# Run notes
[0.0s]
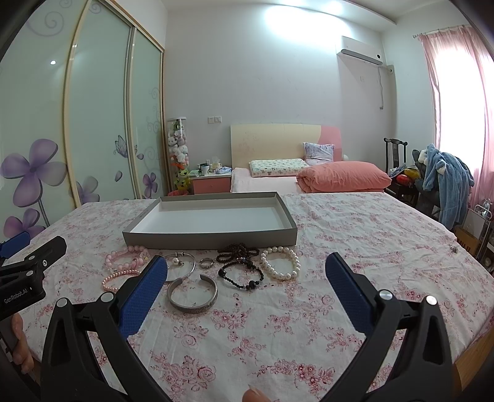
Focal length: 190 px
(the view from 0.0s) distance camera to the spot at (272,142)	2.28 m
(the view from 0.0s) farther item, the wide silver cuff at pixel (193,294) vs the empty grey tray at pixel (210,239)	The empty grey tray
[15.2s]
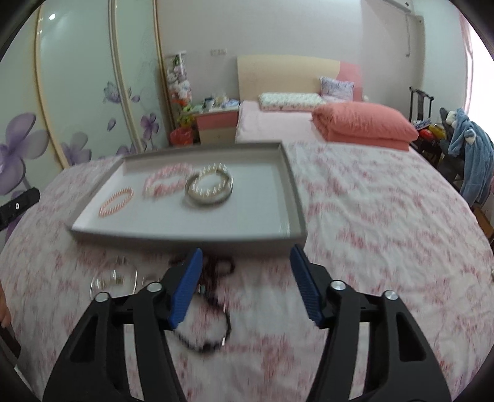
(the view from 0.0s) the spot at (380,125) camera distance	2.28 m
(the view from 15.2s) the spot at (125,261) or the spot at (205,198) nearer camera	The spot at (125,261)
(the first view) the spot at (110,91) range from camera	1.05 m
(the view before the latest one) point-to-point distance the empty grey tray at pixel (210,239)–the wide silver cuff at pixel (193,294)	0.10 m
